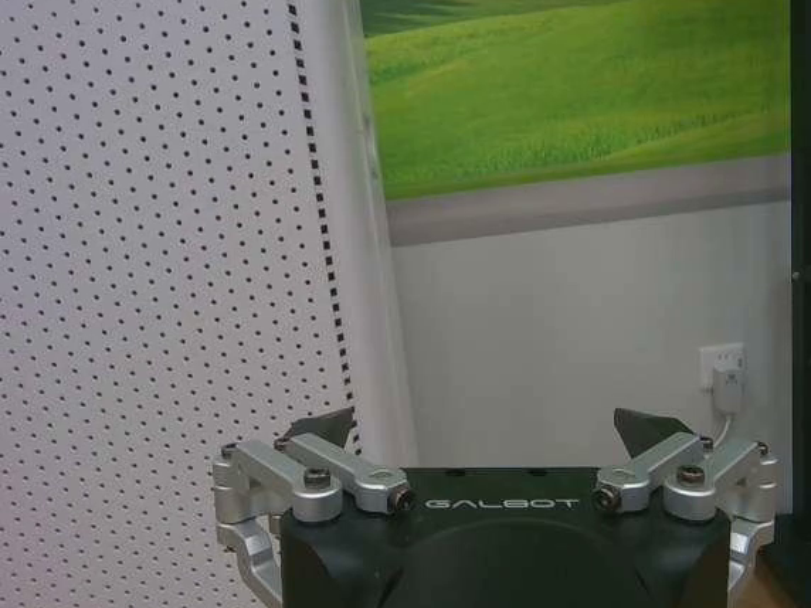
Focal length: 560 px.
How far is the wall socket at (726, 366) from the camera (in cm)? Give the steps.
Actual span ≈ 8.1 cm
Endpoints: (701, 368), (745, 365)
Span in the image = √((745 − 701)² + (368 − 365)²) = 44 px
Depth = focal length × actual span ÷ span in the image = 560 × 8.1 ÷ 44 = 103.1 cm
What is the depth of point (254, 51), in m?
0.46
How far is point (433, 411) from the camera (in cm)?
108.4
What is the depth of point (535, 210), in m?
1.01
